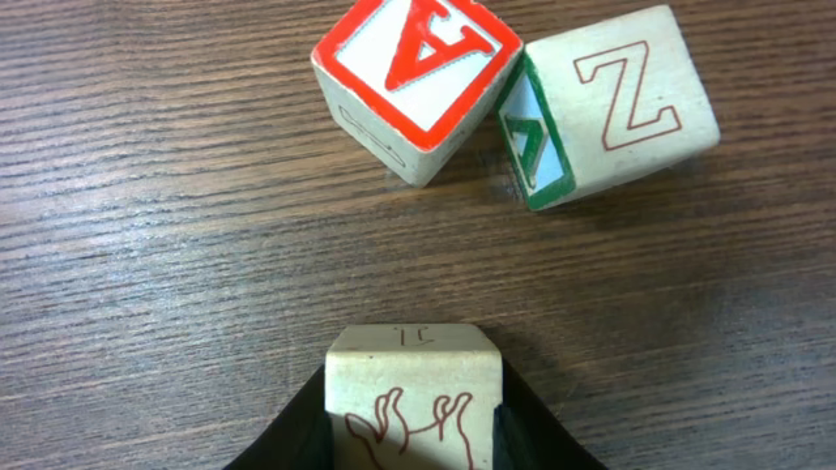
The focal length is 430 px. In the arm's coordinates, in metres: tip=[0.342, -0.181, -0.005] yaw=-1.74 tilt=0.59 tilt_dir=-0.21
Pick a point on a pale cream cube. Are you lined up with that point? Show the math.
Pale cream cube: at (414, 393)
Spot straight below the gripper: (416, 386)
Gap right in the image ≈ -0.001 m
Gap up in the image ≈ 0.004 m
Image right, in the arm's axes = (cos(yaw), sin(yaw)) = (cos(-1.74), sin(-1.74)) = (-0.168, -0.986)
Image up, in the arm's axes = (-sin(yaw), cos(yaw)) = (0.986, -0.168)
Move = gap right × image right + gap up × image up = -0.001 × (-0.168, -0.986) + 0.004 × (0.986, -0.168) = (0.004, 0.000) m
Target = tip + move = (0.342, -0.181) + (0.004, 0.000) = (0.346, -0.181) m
Length of the move = √(0.004² + 0.000²) = 0.004 m
Lined up (within 0.02 m)? 0.004 < 0.02, so yes
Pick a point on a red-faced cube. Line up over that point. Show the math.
Red-faced cube: at (416, 84)
Spot straight below the gripper: (416, 386)
Gap right in the image ≈ -0.001 m
Gap up in the image ≈ 0.060 m
Image right, in the arm's axes = (cos(yaw), sin(yaw)) = (cos(-1.74), sin(-1.74)) = (-0.168, -0.986)
Image up, in the arm's axes = (-sin(yaw), cos(yaw)) = (0.986, -0.168)
Move = gap right × image right + gap up × image up = -0.001 × (-0.168, -0.986) + 0.060 × (0.986, -0.168) = (0.059, -0.009) m
Target = tip + move = (0.342, -0.181) + (0.059, -0.009) = (0.401, -0.190) m
Length of the move = √(0.059² + (-0.009)²) = 0.060 m
Lined up to begin with (within 0.02 m)? 0.060 ≥ 0.02, so no
